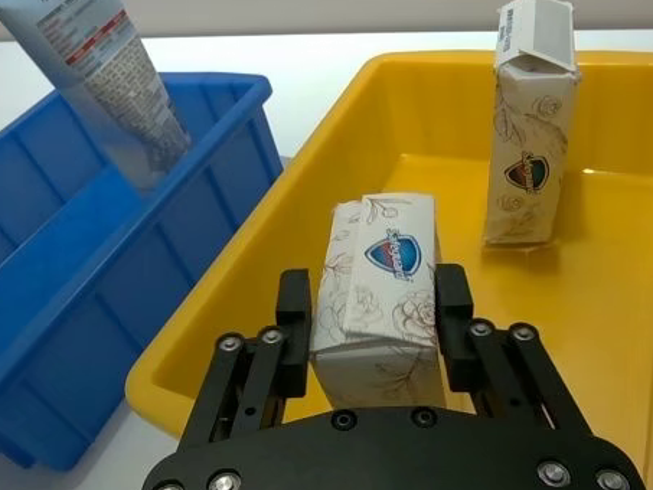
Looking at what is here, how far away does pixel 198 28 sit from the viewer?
56.4 cm

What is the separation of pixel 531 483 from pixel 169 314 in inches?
8.96

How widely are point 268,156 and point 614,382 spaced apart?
0.730 ft

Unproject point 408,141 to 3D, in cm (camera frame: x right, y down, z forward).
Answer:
(5.0, -6.2, 33.9)

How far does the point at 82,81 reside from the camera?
277 millimetres

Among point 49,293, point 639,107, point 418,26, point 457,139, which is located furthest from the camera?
point 418,26

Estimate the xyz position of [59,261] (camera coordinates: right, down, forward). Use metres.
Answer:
(-0.173, 0.011, 0.374)

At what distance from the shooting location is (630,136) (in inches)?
11.08

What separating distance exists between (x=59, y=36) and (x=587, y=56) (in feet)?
0.826

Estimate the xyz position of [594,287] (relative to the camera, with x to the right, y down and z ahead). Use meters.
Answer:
(0.122, 0.019, 0.253)

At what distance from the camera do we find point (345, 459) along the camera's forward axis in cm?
10.9

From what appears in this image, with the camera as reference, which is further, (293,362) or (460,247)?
(460,247)

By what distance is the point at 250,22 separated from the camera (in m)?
0.534

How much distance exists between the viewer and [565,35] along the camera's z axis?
0.222 meters

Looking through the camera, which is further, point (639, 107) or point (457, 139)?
point (457, 139)

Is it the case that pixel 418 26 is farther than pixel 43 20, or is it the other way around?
pixel 418 26

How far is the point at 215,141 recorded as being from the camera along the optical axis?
0.973ft

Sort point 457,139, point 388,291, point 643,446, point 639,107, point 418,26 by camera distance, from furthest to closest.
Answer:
point 418,26 > point 457,139 > point 639,107 > point 643,446 > point 388,291

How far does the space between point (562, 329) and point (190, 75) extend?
26.3 centimetres

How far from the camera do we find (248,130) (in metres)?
0.325

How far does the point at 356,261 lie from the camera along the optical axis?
15.9 centimetres

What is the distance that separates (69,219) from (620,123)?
13.89 inches

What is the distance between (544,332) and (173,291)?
0.594ft
